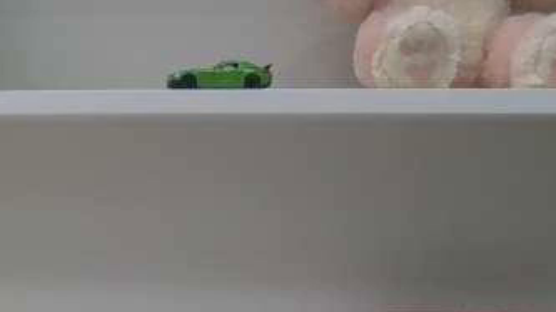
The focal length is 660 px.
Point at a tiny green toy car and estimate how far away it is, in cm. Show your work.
Position in the image: (221, 72)
Endpoints: (172, 75), (271, 75)
Span in the image = 271 − 172 = 99 px
Actual span ≈ 7.6 cm
Depth = focal length × actual span ÷ span in the image = 660 × 7.6 ÷ 99 = 50.7 cm
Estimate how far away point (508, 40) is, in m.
0.52
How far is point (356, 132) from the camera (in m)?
0.71
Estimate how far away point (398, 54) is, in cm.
48.7
